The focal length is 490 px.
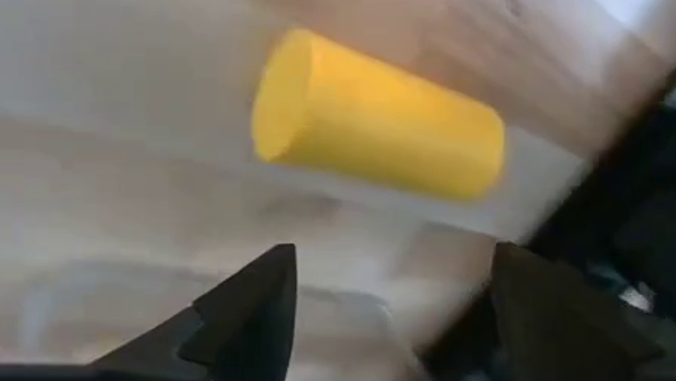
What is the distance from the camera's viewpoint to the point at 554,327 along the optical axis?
3.06 inches

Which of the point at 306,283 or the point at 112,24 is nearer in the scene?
the point at 112,24

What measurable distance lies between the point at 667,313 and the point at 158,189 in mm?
165

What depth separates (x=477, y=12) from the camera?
0.436ft

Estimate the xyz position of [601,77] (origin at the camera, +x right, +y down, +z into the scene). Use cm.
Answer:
(9.1, -3.9, 16.6)

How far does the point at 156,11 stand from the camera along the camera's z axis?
10.6 cm

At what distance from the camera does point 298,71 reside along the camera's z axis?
10.5 centimetres

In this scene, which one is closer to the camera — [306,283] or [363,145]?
[363,145]

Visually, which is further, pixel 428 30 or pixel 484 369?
pixel 484 369

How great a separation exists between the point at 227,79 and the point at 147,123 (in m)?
0.023

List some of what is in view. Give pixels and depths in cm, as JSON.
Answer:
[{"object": "yellow cylinder block", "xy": [375, 135], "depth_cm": 11.0}]

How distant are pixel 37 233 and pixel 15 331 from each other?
1.70 inches

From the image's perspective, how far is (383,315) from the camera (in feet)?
0.724

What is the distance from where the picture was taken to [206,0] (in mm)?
108

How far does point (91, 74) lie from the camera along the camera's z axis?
0.110m

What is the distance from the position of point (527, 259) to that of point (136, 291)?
12.3 cm

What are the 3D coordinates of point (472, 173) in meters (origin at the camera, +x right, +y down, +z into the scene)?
(0.035, -0.005, 0.127)

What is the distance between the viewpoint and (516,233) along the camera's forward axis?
21.3cm
